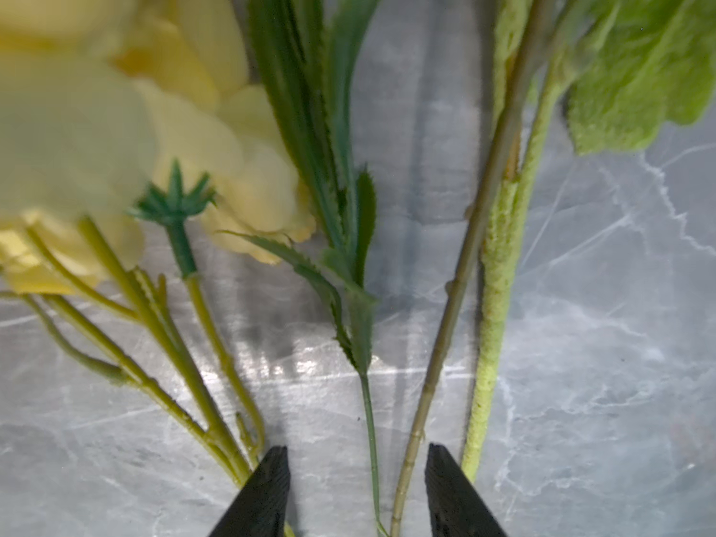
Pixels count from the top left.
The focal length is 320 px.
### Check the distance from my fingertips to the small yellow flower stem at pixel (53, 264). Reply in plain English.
From the end effector fingertips to the small yellow flower stem at pixel (53, 264) it is 9 centimetres.

